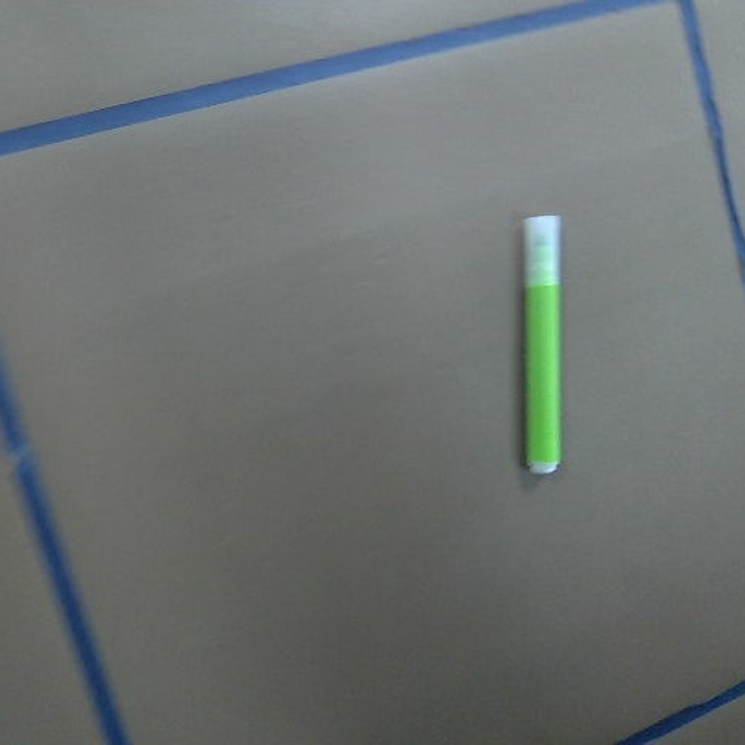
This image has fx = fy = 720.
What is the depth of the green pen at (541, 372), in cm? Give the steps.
Real size ≈ 13.7 cm
Edge pixels: (541, 216), (541, 474)
Size in pixels = 474 - 216 = 258 px
Depth = focal length × real size / size in pixels = 720 × 13.7 / 258 = 38.2 cm
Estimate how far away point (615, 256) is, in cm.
39.6
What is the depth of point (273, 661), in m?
0.362
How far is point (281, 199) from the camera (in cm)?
35.4
